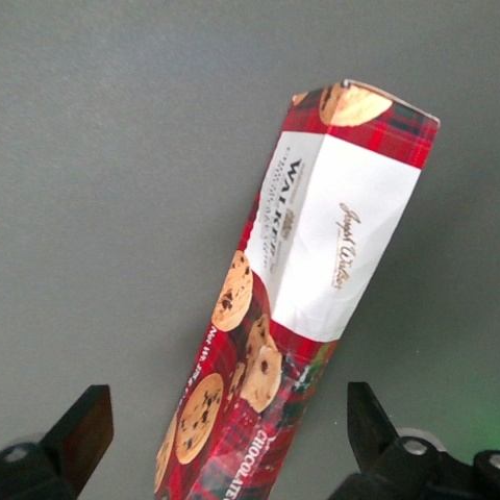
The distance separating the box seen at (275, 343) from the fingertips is 3 cm.
